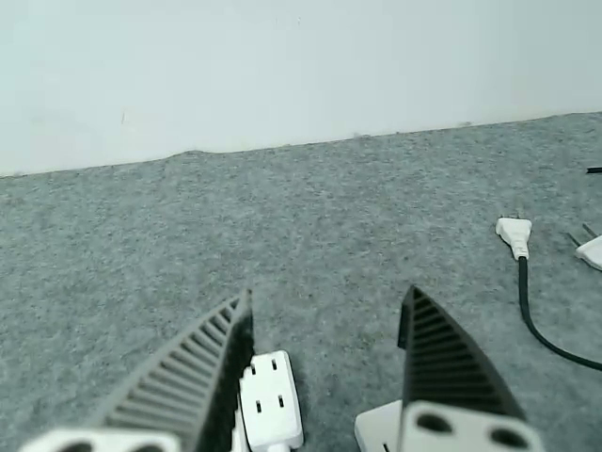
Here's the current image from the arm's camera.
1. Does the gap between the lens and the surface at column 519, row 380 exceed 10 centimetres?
yes
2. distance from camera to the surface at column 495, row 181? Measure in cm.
roughly 38.8 centimetres
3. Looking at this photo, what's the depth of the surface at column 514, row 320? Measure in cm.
roughly 26.6 centimetres
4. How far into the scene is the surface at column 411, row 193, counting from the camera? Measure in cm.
roughly 38.1 centimetres
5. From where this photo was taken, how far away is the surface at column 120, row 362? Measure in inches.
roughly 10.4 inches
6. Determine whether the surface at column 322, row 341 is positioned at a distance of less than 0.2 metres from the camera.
no
